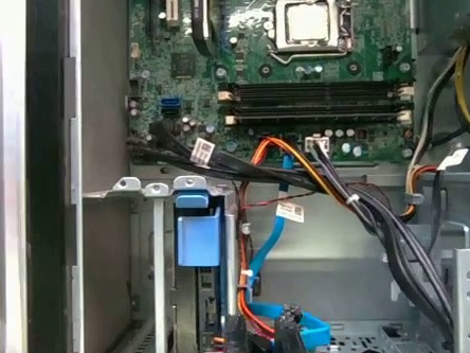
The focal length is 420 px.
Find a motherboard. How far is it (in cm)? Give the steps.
Pixel: (270, 14)
Opposite edges: (130, 36), (412, 36)
Size in the image = 412 − 130 = 282 px
Real size ≈ 24.3 cm
Depth = focal length × real size ÷ size in the image = 420 × 24.3 ÷ 282 = 36.2 cm
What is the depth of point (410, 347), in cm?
33.8
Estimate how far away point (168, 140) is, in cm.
30.9
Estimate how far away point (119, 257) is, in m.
0.34
